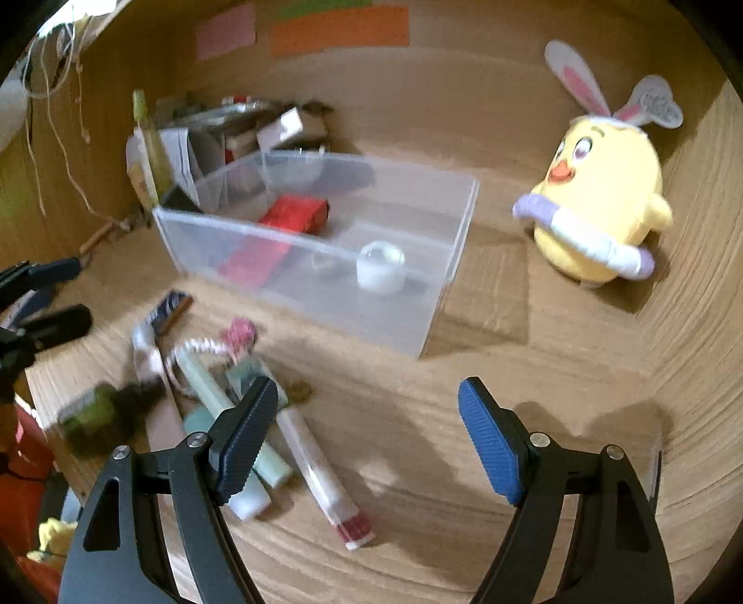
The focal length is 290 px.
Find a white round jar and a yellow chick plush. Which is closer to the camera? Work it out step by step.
White round jar: pixel (381, 267), depth ≈ 14.2 cm
Yellow chick plush: pixel (599, 200), depth ≈ 16.6 cm
Compare the depths: 14.2 < 16.6
Answer: white round jar
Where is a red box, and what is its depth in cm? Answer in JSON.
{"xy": [293, 214], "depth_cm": 27.6}
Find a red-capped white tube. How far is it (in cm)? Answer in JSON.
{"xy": [321, 469], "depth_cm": 12.6}
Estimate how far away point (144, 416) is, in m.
0.137
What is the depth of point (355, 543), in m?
0.099
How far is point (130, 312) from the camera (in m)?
0.218
